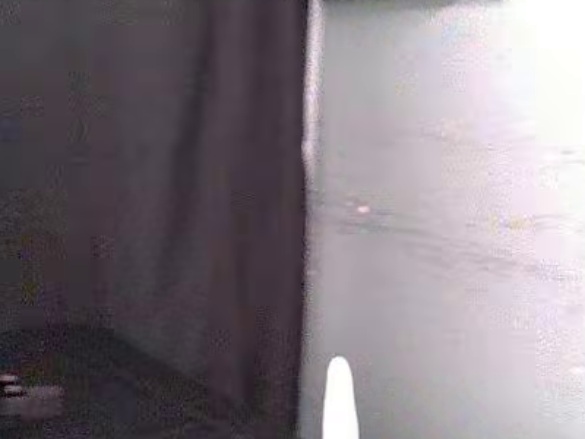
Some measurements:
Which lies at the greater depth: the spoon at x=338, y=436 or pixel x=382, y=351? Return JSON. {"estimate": "pixel x=382, y=351"}
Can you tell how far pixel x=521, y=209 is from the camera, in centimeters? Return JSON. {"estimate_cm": 68.3}
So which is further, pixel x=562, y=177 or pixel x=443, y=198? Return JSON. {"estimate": "pixel x=443, y=198"}
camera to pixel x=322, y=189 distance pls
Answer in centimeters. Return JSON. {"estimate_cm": 88.4}
